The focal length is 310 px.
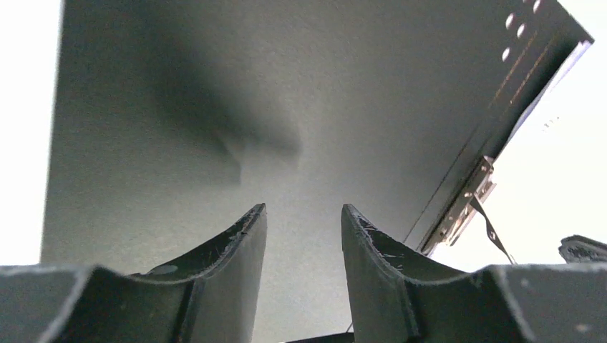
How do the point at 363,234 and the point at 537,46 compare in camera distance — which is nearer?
the point at 363,234

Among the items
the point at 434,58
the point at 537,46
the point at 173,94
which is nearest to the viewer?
the point at 173,94

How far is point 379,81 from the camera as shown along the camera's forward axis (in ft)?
0.535

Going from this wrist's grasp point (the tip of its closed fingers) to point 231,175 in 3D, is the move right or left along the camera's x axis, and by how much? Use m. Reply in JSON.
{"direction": "left", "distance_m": 0.036}

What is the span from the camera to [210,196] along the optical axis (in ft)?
0.514

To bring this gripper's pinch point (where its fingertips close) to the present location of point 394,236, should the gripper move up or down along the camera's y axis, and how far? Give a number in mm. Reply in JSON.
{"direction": "down", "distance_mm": 33}

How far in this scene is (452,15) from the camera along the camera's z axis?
0.527 ft

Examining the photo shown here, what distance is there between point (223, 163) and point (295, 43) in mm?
65

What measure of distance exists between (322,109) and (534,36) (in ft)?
0.497

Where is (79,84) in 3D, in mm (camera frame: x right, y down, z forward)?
(-82, -32, 110)

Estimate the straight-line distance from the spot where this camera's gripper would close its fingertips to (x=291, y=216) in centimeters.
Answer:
4.0

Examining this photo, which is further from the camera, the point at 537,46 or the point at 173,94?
the point at 537,46

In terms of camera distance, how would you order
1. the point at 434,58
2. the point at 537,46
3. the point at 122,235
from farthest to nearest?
the point at 537,46
the point at 434,58
the point at 122,235

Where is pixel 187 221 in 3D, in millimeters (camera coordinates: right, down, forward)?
(-61, 26, 159)

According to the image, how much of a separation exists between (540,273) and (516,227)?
14.64 inches

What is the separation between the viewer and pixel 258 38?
0.418 feet

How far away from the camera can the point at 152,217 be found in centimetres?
15.0

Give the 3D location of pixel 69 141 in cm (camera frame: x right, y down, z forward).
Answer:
(-9.2, -1.2, 11.8)

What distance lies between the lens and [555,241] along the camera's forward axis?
0.414 m

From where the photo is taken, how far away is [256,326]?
233 millimetres

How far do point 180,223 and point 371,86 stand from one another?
12.3cm

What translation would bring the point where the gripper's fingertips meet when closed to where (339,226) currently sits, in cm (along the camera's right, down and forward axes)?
(2.5, 1.9, 6.2)

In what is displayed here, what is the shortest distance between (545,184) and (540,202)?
3.0 cm

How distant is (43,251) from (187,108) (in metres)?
0.092

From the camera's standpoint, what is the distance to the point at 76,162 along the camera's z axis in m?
0.123

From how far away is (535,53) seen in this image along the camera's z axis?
20.2 centimetres

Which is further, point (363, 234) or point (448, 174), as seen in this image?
point (448, 174)
